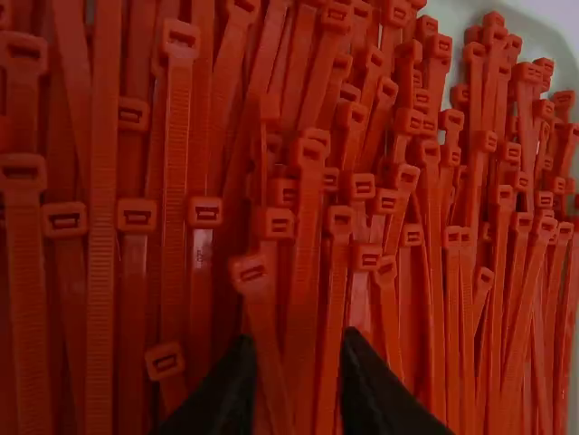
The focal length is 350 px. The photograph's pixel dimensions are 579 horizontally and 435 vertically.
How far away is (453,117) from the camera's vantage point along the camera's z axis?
5.66 inches

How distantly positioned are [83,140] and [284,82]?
0.192ft

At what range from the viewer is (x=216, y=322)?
9.8 centimetres

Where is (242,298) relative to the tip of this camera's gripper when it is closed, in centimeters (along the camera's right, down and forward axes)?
(-1.6, -1.3, 0.4)

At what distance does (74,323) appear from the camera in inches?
3.25

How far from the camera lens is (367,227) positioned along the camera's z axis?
0.117 metres

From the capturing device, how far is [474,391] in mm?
147

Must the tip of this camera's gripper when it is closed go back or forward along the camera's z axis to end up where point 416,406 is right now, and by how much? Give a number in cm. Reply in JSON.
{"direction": "back", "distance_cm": 3.7}

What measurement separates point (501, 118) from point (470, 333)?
0.317ft

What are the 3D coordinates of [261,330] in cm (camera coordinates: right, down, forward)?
(-0.9, 2.9, 9.4)

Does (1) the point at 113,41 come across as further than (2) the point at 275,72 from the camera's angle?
No

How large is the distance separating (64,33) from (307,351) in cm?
10.3

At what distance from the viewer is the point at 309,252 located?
0.333 ft

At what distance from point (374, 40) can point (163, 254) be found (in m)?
0.104

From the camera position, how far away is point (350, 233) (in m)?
0.111

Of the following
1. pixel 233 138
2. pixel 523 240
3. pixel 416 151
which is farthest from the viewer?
pixel 523 240

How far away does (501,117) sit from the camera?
160mm

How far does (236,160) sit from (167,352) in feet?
0.178

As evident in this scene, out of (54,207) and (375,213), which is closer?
(54,207)

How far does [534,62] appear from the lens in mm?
174

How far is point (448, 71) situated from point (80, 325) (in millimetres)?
159

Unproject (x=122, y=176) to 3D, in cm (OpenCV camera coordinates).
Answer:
(-4.4, -1.1, 8.8)

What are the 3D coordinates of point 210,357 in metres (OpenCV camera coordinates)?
(-0.024, 0.037, 0.096)

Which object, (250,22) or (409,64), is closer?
(250,22)

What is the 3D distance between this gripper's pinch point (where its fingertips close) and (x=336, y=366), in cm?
1.8

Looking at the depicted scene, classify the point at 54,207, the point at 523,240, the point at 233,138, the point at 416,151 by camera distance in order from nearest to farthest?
the point at 54,207 < the point at 233,138 < the point at 416,151 < the point at 523,240

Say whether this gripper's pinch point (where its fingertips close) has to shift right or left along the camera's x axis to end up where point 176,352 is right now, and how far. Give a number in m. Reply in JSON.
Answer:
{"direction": "left", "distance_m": 0.032}
